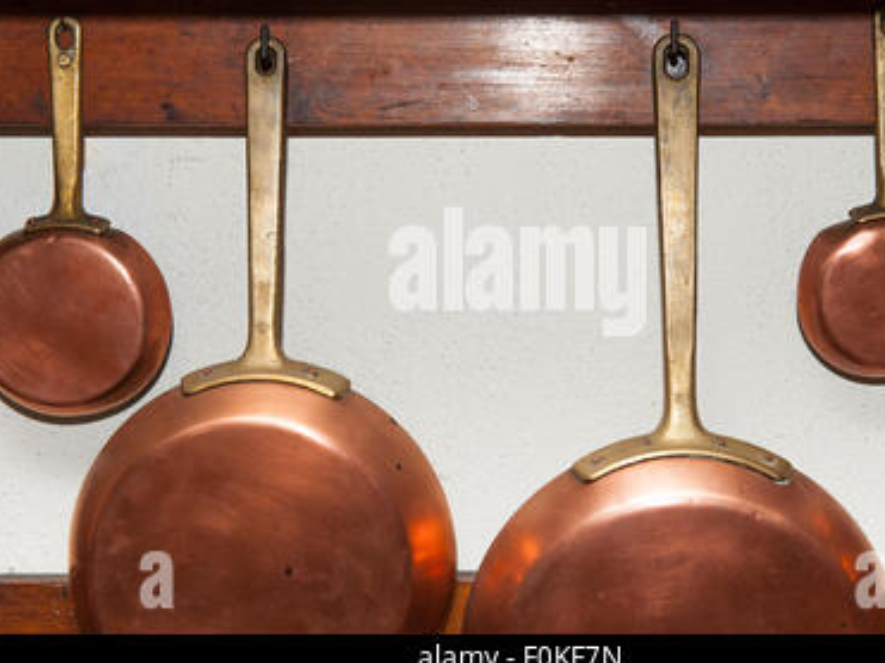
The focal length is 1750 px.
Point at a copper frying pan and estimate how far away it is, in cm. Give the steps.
Pixel: (676, 490)
Opposite edges: (676, 628), (681, 36)
Size in pixels = √((681 − 676)² + (628 − 36)²) = 592 px
Physical size ≈ 29.1 cm
Distance from the camera = focal length × physical size ÷ size in pixels = 1750 × 29.1 ÷ 592 = 86.0 cm
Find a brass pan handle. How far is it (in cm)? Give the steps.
Pixel: (678, 284)
Opposite edges: (678, 36), (678, 456)
Size in pixels = 456 − 36 = 420 px
Physical size ≈ 21.1 cm
Distance from the camera = focal length × physical size ÷ size in pixels = 1750 × 21.1 ÷ 420 = 87.9 cm
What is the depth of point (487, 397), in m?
0.913
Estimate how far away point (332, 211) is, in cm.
90.7
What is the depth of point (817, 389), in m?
0.910
